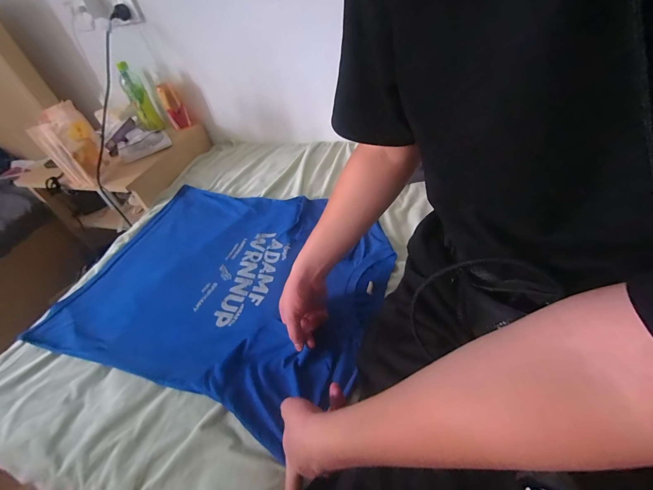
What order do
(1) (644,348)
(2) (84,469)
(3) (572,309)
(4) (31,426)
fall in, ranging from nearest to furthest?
(1) (644,348)
(3) (572,309)
(2) (84,469)
(4) (31,426)

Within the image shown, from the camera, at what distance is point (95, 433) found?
0.44 m

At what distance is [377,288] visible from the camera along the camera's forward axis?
0.59 metres

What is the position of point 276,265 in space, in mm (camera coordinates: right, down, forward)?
(-115, 46, 657)

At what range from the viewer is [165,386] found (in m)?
0.49

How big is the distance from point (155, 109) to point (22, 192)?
57.1 centimetres

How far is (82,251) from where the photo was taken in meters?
1.07

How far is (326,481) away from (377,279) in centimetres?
34.9

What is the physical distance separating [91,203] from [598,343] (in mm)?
1506

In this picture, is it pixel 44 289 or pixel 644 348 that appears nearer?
pixel 644 348

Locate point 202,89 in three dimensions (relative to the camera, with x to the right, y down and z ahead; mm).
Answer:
(-454, -571, 1056)

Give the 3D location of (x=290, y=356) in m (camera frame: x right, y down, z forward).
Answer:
(-0.061, 0.192, 0.493)

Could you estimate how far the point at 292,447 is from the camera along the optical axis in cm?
33.7

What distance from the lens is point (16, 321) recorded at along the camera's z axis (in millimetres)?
911

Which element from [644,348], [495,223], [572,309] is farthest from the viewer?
[495,223]

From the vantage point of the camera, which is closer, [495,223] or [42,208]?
[495,223]

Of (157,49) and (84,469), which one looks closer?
(84,469)

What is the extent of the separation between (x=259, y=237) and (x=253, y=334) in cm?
27.9

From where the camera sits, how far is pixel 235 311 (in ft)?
1.93

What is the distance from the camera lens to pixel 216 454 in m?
0.42

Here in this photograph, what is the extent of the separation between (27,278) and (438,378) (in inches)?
50.92

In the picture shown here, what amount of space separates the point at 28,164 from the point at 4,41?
0.46 metres

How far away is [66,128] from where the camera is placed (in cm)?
77.7
